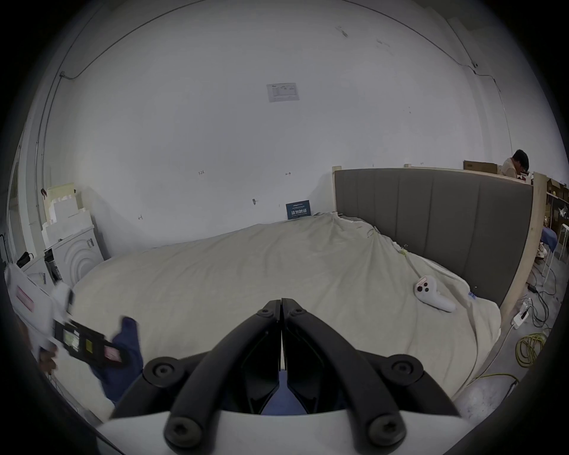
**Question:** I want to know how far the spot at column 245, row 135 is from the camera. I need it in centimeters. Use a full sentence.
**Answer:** The spot at column 245, row 135 is at a depth of 104.1 cm.

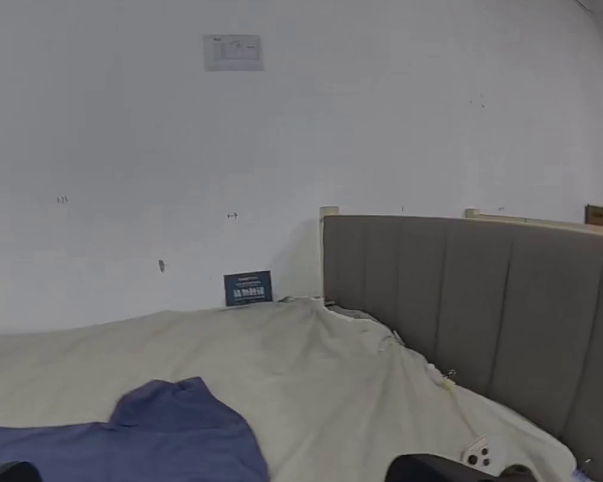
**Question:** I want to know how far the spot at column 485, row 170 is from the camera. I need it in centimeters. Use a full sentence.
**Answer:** The spot at column 485, row 170 is at a depth of 166.0 cm.

